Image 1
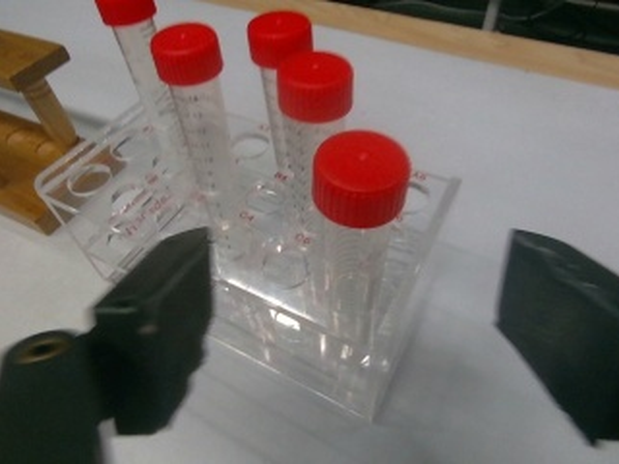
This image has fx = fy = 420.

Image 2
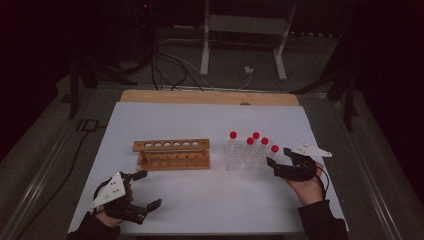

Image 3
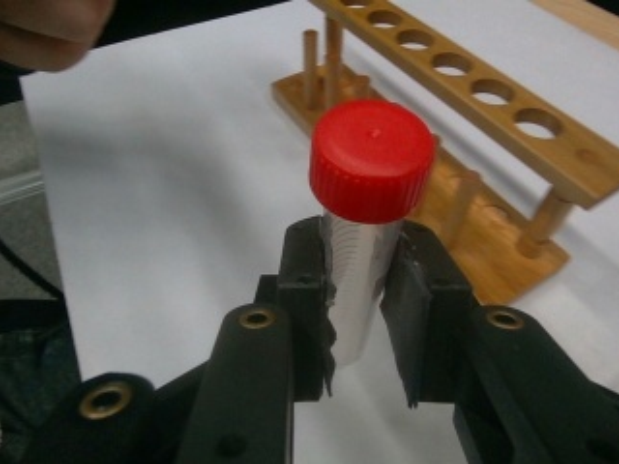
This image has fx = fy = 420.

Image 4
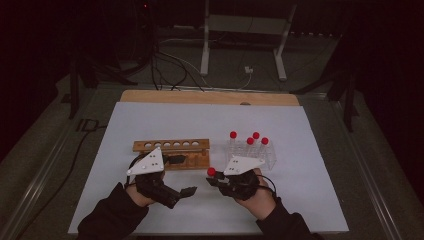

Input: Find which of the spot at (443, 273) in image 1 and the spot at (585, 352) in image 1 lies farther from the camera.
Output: spot at (443, 273) in image 1
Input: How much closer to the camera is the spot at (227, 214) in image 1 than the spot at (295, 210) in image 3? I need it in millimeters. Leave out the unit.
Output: 121
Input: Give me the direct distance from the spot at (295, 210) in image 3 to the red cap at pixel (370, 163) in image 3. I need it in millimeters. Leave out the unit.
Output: 228
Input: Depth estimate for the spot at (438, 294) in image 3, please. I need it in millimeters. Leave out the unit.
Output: 72
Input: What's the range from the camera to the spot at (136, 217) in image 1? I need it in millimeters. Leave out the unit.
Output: 165
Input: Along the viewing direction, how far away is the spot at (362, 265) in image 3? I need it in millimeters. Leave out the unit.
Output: 78
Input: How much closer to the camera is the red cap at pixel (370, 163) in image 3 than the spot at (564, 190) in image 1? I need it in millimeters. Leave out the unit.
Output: 195
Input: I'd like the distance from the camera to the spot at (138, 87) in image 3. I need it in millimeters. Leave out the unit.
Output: 368
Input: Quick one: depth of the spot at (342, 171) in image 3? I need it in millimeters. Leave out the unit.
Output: 55
